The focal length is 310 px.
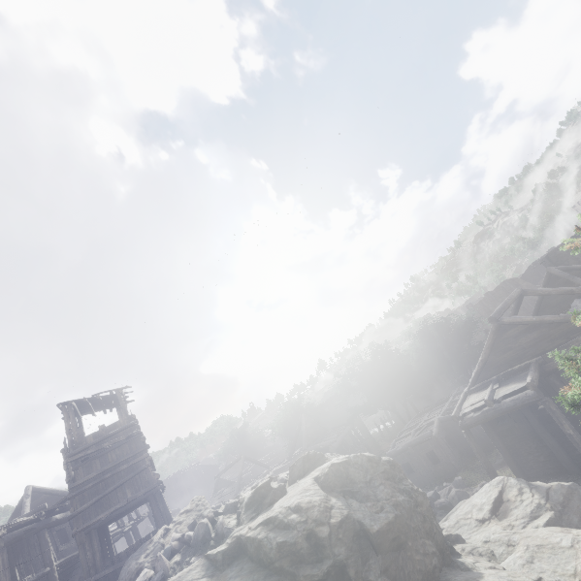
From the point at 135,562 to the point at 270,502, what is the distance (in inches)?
280

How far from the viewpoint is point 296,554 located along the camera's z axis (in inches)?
285

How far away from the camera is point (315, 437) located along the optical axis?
34731 mm

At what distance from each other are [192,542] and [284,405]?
42.4m

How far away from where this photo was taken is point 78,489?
15.0m

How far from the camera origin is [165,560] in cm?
925

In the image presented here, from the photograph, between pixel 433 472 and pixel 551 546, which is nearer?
pixel 551 546

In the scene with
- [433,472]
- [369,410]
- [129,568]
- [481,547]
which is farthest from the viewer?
[369,410]

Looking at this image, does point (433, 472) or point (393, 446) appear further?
point (393, 446)

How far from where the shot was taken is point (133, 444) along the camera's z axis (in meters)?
16.6

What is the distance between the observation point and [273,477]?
13.1 m

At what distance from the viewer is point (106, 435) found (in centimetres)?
1637

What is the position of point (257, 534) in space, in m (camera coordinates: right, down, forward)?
(-0.83, 6.17, 7.88)

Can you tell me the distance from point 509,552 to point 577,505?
4.19 meters

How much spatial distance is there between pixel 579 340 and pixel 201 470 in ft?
241

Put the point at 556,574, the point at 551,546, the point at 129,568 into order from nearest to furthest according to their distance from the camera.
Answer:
the point at 556,574 → the point at 551,546 → the point at 129,568

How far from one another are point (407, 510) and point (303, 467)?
351cm

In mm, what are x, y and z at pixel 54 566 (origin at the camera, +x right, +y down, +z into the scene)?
(-12661, 14887, 16827)

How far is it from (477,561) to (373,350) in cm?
3452

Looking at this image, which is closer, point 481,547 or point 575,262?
point 481,547

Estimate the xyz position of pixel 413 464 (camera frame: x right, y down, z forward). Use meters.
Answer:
(9.53, 13.49, 24.19)

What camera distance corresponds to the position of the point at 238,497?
18.2 meters

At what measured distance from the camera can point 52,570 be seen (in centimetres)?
1664
